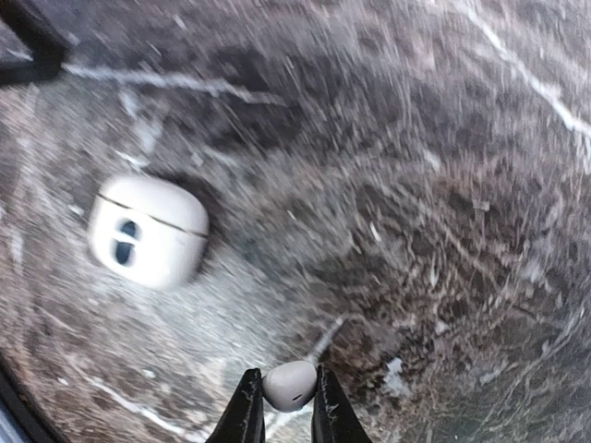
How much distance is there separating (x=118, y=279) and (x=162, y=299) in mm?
27

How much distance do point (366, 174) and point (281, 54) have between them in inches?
2.84

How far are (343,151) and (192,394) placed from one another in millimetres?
130

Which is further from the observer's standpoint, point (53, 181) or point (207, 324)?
point (53, 181)

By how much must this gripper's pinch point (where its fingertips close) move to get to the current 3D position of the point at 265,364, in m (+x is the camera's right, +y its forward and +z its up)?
(-0.009, 0.033, -0.009)

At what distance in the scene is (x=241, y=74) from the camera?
14.2 centimetres

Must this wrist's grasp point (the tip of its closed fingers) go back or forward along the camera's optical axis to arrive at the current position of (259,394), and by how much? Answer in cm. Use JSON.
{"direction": "back", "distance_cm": 1.8}

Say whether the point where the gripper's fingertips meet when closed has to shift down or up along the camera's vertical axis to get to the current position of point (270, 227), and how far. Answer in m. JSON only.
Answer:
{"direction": "up", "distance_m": 0.050}

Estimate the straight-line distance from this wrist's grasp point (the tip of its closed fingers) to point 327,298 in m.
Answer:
0.04

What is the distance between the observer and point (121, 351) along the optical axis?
13.7cm

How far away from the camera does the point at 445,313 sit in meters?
0.12

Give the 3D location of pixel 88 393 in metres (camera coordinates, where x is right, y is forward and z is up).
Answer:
(-0.114, 0.138, -0.098)

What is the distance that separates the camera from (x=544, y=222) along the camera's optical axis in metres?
0.11

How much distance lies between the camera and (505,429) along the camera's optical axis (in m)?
0.10

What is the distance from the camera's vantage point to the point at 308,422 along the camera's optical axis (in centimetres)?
6.4

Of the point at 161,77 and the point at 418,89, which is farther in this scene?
the point at 161,77

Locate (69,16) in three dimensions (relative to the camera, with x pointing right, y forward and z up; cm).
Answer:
(-17.2, 17.3, 16.4)

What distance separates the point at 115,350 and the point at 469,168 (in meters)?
0.19

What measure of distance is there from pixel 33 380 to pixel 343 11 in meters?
0.29

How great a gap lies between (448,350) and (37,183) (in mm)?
244

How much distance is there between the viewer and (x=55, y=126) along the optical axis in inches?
6.27

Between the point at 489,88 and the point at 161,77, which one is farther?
the point at 161,77

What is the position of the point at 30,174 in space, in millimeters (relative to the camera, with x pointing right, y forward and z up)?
(-168, 159, 31)

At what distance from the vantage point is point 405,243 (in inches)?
4.85

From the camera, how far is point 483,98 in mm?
123
